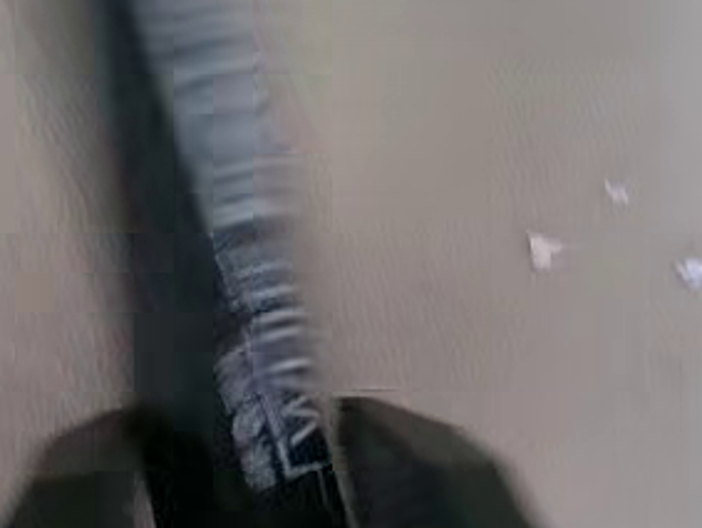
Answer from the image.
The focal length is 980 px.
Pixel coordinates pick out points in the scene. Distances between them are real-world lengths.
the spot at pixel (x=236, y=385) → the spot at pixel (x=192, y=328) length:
7 millimeters.
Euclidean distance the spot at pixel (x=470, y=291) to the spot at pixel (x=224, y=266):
32 millimeters.
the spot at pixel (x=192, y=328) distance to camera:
88 millimeters.
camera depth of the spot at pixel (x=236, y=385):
88 millimeters.
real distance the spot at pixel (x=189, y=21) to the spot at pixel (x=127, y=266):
23 millimeters.
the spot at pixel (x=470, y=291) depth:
108 millimeters.
